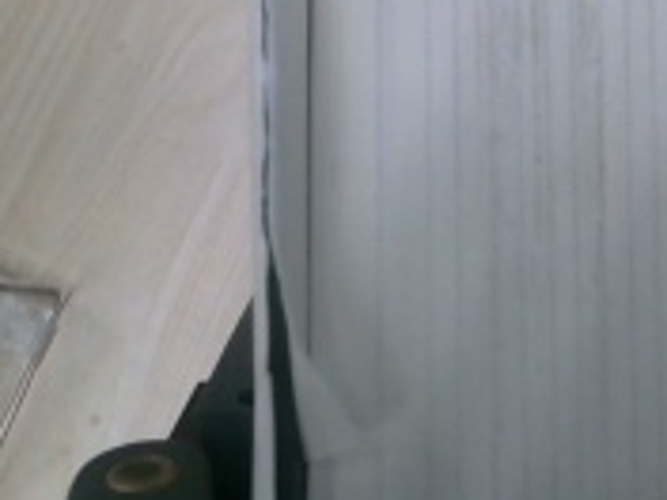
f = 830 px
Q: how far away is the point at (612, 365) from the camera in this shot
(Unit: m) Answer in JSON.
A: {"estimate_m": 0.066}
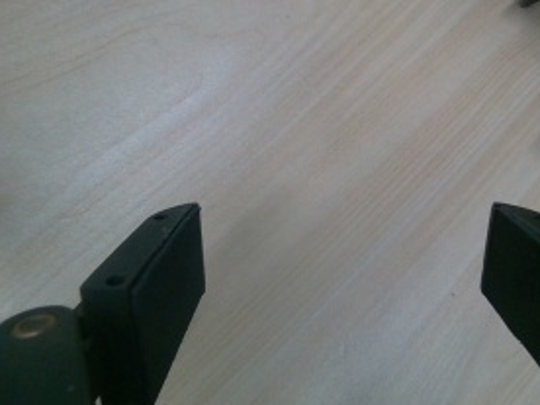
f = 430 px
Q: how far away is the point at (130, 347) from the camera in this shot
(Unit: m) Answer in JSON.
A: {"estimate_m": 0.070}
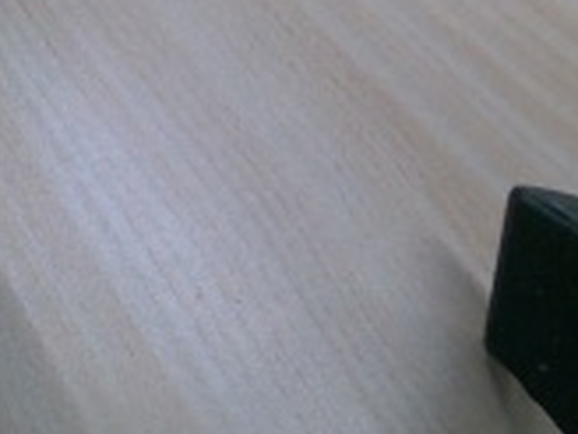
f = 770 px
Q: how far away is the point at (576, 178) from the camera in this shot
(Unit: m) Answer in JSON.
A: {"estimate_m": 0.126}
